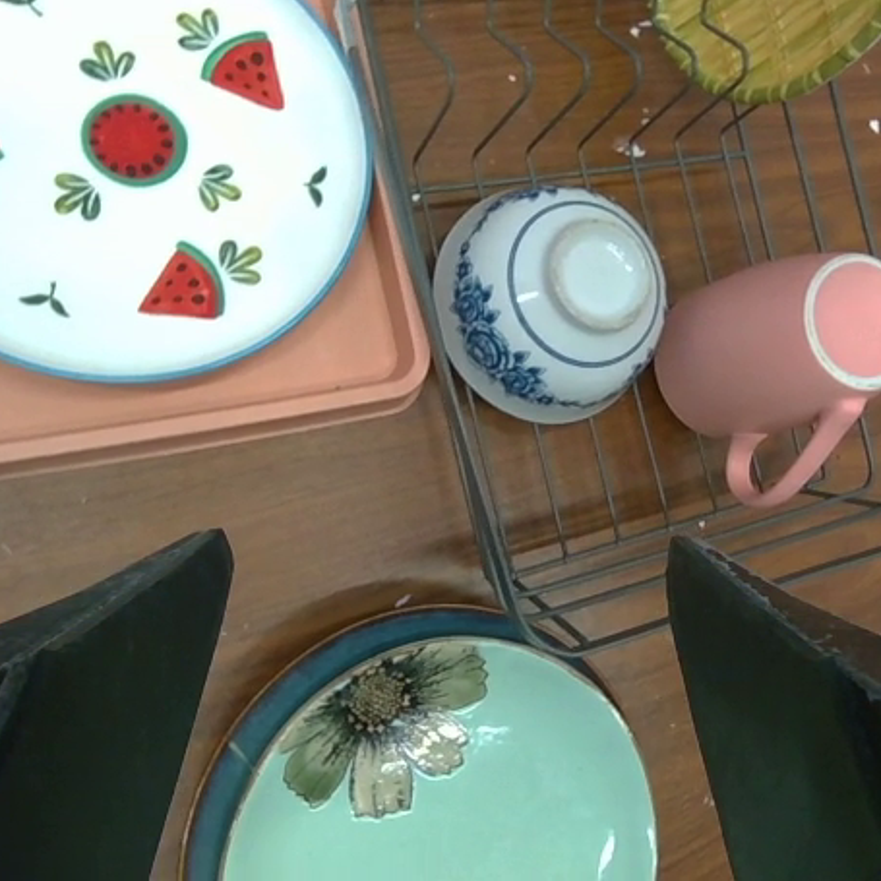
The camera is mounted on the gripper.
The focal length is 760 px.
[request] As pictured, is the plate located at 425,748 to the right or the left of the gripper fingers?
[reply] left
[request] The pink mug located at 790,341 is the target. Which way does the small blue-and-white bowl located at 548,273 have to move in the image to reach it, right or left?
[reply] right
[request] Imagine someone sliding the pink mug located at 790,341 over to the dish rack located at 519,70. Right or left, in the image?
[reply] left
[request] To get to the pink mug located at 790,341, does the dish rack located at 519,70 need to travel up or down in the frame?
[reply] down
